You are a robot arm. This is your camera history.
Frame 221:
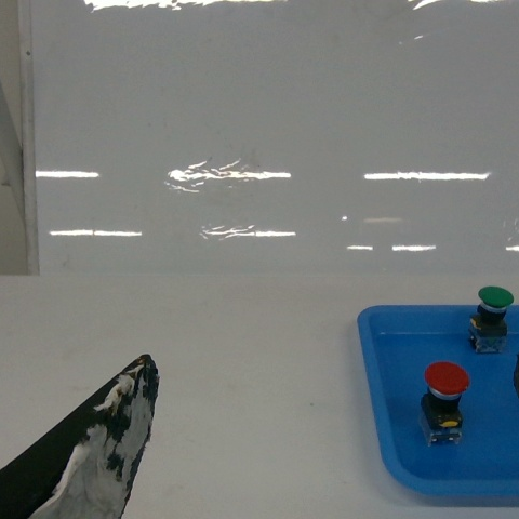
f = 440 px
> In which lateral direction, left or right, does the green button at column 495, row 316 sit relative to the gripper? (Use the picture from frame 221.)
right
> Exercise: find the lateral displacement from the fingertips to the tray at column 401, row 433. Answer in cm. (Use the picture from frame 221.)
8.9 right
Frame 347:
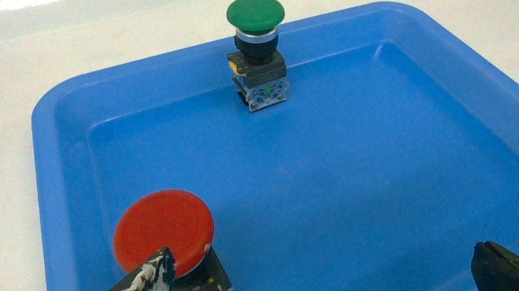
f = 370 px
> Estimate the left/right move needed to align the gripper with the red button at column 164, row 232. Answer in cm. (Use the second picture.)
5.8 left
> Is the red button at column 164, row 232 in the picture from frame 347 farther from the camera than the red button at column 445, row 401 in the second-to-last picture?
No
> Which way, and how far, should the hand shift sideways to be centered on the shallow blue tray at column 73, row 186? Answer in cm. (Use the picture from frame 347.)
13.6 left
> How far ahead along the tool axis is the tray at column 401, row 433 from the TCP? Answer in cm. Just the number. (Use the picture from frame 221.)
19.7
